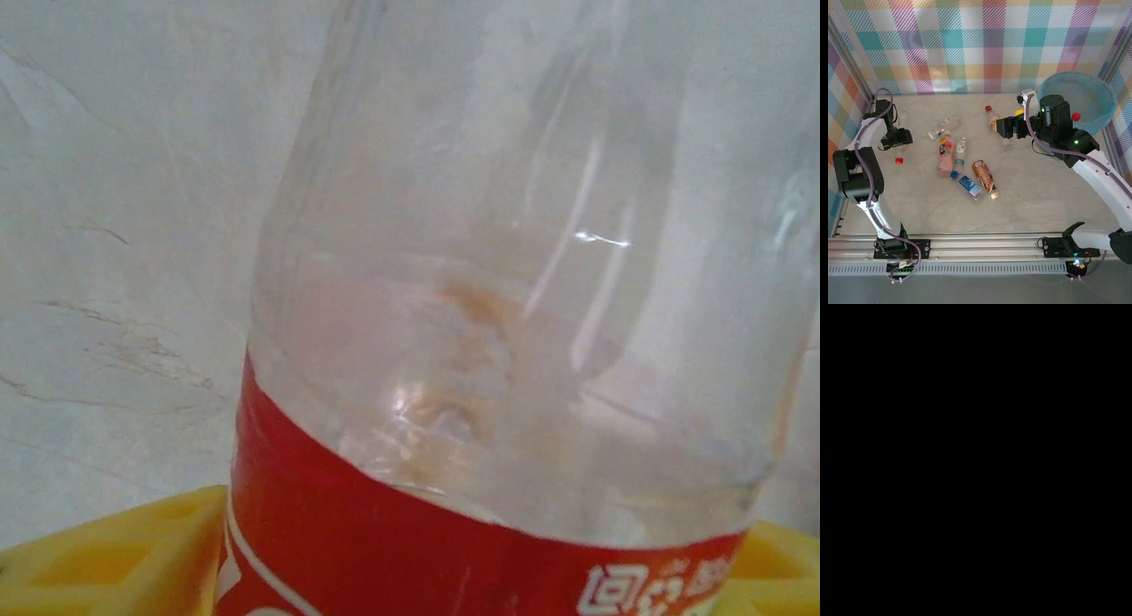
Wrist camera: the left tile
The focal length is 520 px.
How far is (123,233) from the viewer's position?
0.500ft

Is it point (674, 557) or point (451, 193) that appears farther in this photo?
point (451, 193)

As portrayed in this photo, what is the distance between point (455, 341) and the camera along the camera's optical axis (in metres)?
0.16

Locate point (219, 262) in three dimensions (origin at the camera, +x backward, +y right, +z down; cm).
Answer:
(-15.6, -5.7, -1.3)

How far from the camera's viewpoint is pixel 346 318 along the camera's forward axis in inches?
6.32

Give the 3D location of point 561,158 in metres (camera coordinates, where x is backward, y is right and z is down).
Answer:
(-0.156, 0.046, -0.045)

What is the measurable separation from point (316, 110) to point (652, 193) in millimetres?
104

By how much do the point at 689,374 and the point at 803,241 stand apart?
0.180 feet

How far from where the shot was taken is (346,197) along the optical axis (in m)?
0.15

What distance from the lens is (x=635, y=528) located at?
72 mm

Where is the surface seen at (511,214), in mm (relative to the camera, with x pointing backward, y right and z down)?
(-159, 31, -29)

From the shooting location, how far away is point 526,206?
0.521 ft

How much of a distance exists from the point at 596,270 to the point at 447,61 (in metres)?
0.08

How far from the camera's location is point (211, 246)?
6.09 inches

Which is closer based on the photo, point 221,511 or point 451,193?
point 221,511

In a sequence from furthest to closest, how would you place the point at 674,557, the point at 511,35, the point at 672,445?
the point at 672,445 → the point at 511,35 → the point at 674,557

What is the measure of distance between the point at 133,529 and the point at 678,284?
16.0 centimetres

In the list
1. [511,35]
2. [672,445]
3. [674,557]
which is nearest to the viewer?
[674,557]

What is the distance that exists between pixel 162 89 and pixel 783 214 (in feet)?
0.63

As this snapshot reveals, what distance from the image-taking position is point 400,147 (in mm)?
153

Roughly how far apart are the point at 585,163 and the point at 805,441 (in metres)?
0.12

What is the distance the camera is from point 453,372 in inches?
6.47

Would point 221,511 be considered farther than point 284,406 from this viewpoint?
No
